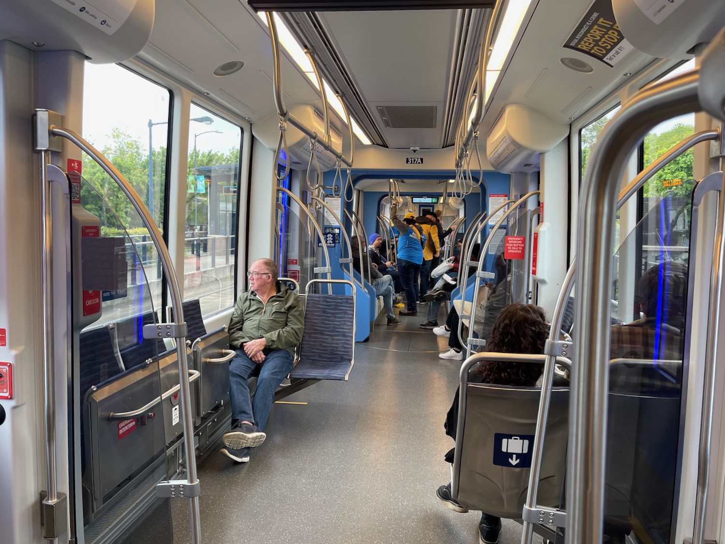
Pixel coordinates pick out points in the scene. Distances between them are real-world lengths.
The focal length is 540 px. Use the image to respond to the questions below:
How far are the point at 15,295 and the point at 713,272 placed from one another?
6.85 feet

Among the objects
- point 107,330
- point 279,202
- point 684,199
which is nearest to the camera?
point 684,199

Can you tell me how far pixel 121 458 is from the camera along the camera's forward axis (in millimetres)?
1881

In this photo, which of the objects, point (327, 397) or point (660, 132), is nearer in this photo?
point (660, 132)

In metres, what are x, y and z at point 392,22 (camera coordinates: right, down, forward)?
(0.19, -1.54, 3.32)

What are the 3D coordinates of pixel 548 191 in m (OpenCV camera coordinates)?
(1.71, -0.74, 4.92)

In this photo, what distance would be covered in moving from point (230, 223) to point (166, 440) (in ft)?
10.7

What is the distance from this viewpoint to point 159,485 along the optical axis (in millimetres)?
1902

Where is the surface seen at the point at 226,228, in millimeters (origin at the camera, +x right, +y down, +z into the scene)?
(-1244, -399, 4926)

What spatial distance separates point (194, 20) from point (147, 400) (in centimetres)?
198

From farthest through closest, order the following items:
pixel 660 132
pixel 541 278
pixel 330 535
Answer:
1. pixel 541 278
2. pixel 660 132
3. pixel 330 535

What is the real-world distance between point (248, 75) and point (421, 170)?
482 centimetres

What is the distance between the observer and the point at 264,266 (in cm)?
398

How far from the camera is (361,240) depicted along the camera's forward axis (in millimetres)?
7043

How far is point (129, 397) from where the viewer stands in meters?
1.86

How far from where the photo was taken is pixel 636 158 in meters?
3.43

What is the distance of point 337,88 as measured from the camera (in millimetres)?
4809

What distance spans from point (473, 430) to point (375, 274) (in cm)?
620

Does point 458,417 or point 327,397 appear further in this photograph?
point 327,397

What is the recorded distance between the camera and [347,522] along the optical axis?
269 centimetres

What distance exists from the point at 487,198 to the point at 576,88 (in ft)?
14.2

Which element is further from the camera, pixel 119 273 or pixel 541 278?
pixel 541 278

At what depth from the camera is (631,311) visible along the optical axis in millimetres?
1459
